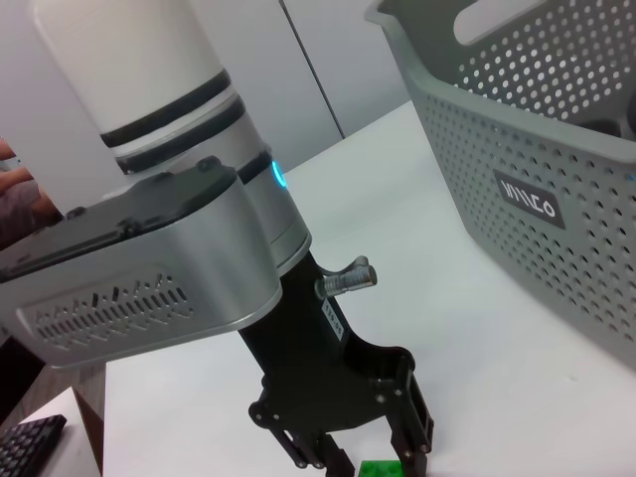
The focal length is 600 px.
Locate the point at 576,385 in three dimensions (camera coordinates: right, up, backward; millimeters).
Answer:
(141, -80, -339)

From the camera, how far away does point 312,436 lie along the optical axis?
315 mm

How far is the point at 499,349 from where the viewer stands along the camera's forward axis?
38.3cm

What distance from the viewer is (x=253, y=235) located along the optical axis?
0.206 metres

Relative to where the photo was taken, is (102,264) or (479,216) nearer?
(102,264)

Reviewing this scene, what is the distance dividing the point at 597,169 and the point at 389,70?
1.945 feet

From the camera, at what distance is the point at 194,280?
0.199 m

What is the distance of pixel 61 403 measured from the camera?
3.201 feet

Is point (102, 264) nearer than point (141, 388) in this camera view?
Yes

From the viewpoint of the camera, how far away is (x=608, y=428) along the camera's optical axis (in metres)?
0.311

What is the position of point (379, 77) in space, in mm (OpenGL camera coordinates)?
(73, 220, -807)

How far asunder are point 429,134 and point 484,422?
195mm

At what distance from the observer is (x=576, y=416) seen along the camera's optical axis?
1.060 feet

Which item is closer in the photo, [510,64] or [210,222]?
[210,222]

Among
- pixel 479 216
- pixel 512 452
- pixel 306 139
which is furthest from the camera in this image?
pixel 306 139

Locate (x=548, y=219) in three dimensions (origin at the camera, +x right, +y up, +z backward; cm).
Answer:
(11.5, 1.2, -31.3)

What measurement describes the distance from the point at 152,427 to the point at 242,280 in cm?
32.1

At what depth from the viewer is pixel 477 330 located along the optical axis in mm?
404

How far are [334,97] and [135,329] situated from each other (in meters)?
0.633

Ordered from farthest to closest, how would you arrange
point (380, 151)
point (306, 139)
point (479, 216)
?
point (306, 139) → point (380, 151) → point (479, 216)

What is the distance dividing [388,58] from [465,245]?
40.1cm

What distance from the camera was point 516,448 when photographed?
32.4 centimetres

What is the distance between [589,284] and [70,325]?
246 millimetres
